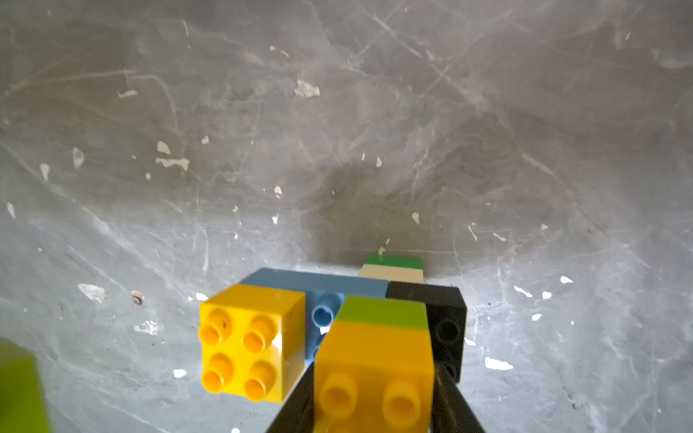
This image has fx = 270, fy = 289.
(1) the depth at the yellow prong at (338, 395)?
Solution: 71 mm
(2) Checking: how far is the spot at (198, 69) from my camera right now?
Solution: 181 mm
(3) Which is nearer to the camera, would you say: the spot at (295, 411) or the spot at (357, 212)?
Solution: The spot at (295, 411)
(4) Which is nearer to the camera, would you say: the spot at (210, 257) or the spot at (469, 75)?
Solution: The spot at (469, 75)
(5) Estimate how far the yellow prong at (338, 395) lies from the spot at (295, 411) in the physical scene.
Solution: 12 mm
